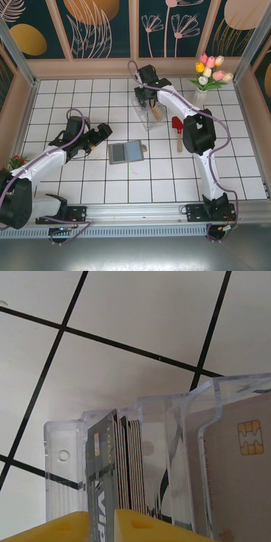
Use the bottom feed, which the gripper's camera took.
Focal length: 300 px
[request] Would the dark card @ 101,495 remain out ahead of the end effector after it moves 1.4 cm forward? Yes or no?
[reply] Yes.
